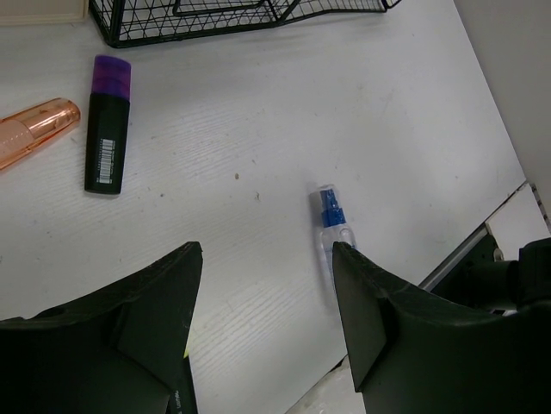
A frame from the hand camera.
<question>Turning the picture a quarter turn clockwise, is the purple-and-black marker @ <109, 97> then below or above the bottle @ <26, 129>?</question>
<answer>Below.</answer>
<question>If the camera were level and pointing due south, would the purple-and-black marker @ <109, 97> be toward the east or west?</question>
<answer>East.</answer>
